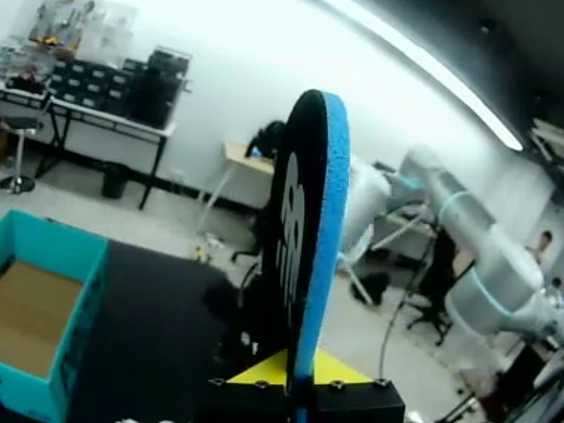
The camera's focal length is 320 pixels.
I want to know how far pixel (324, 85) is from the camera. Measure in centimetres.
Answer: The camera is 312.1cm from pixel (324, 85).
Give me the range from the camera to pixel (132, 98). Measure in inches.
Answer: That's 91.9in.
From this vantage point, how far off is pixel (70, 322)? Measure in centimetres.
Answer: It's roughly 40.9cm from the lens.
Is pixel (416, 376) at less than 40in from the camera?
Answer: Nope
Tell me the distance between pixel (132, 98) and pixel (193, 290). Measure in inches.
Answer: I'd say 84.1in.
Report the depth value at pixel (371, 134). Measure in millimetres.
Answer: Somewhere near 3459mm.
